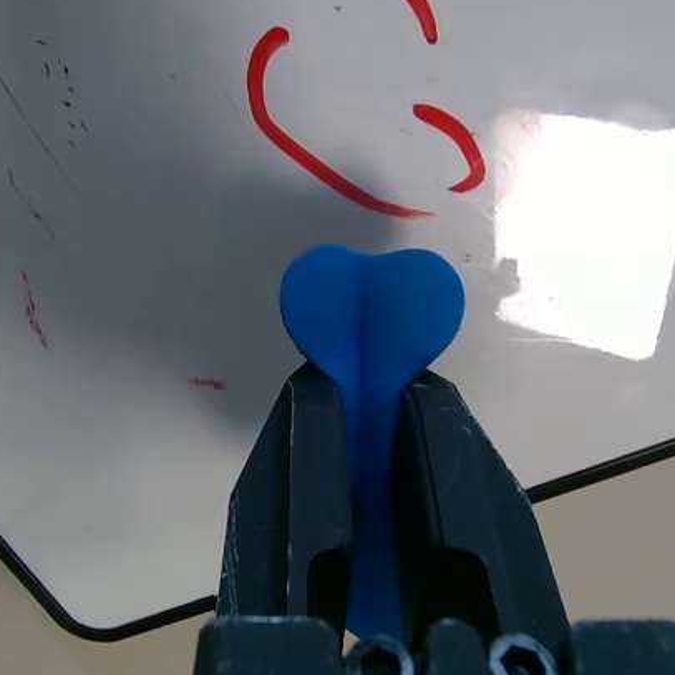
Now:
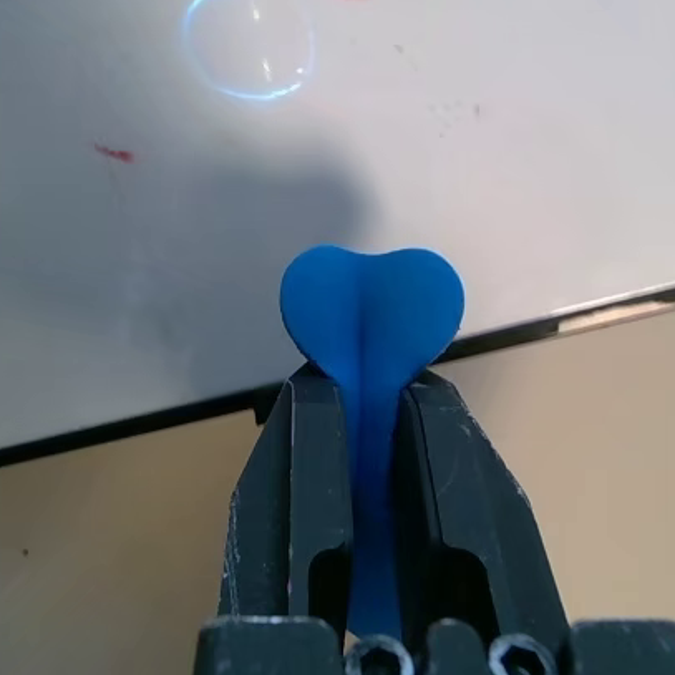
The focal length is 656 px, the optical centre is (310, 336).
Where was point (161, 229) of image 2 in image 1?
[172, 365]
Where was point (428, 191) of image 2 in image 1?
hidden
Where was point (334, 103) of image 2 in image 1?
hidden
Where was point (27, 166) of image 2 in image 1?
[50, 301]
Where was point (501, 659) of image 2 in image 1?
on the gripper
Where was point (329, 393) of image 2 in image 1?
on the gripper
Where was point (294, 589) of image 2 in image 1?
on the gripper
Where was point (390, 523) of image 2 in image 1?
on the gripper
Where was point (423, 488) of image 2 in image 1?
on the gripper
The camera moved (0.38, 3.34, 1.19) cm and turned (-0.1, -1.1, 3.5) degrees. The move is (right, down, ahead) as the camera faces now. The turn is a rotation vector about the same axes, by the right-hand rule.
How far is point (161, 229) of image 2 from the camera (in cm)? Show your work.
Match in image 1: (172, 365)
Lens distortion: small
Corrected for the turn = (172, 365) rotated by (0.1, 1.1, -3.5) degrees = (187, 372)
Disparity in y = 372 - 229 = 143 px
Pixels from centre = 372 - 336 = 36 px
Depth = (focal length * move down - pixels from centre * move ahead) / disparity = (656 * 3.34 - 36 * 1.19) / 143 = (2191.04 - 42.84) / 143 = 2148.2 / 143 = 15.0 cm
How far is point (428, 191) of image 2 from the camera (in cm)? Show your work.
Match in image 1: hidden, so can't triangulate
Depth ~ 14.2 cm
